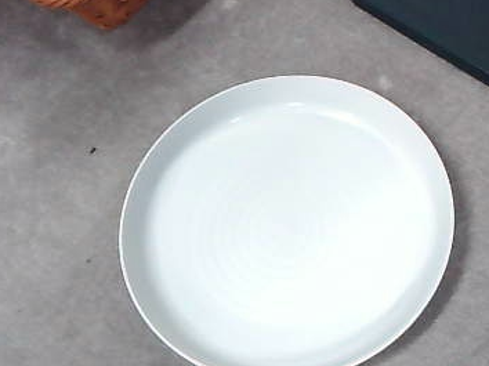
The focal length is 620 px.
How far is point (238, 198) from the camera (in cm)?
37.0
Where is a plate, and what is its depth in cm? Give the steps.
Location: (285, 241)
Edge pixels: (120, 229), (452, 229)
Apparent size = 452 - 120 = 332 px
Physical size ≈ 18.5 cm
Depth = focal length × physical size / apparent size = 620 × 18.5 / 332 = 34.5 cm
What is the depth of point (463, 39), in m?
0.377
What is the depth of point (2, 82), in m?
0.437
